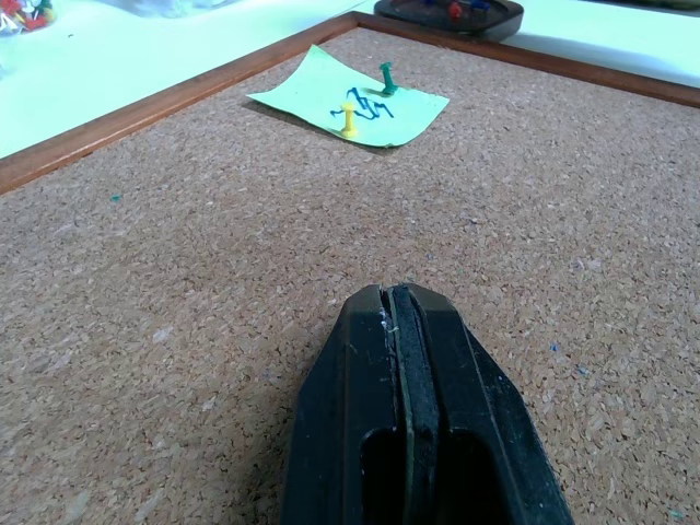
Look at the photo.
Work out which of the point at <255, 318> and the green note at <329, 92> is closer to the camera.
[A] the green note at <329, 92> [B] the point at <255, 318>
B

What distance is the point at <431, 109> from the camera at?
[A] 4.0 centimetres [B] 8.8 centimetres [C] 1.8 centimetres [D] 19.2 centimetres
D

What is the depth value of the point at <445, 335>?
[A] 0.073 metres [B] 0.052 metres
A

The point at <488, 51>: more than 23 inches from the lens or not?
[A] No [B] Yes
A

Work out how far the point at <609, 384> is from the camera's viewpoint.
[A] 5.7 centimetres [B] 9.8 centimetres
B

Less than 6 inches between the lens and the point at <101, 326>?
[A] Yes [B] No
A

